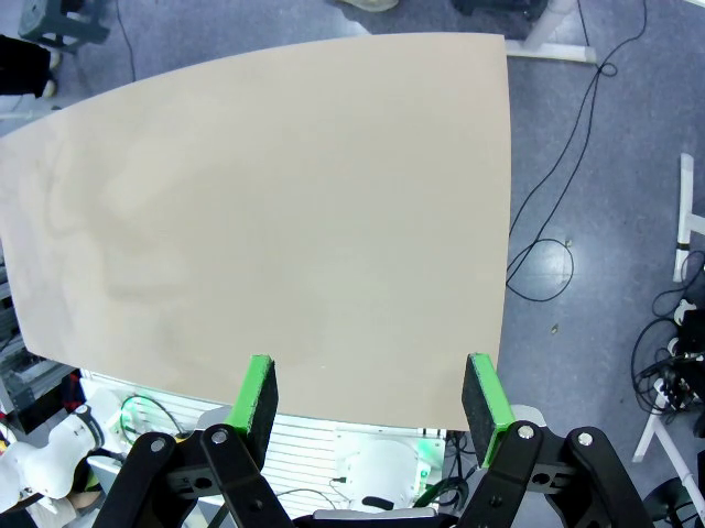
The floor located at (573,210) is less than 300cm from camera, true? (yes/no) Yes
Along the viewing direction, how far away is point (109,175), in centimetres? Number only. 63.5
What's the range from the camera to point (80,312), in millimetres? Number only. 745
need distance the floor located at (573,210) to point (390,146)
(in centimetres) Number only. 107.6
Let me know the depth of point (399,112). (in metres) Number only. 0.506
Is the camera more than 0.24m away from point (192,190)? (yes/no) Yes
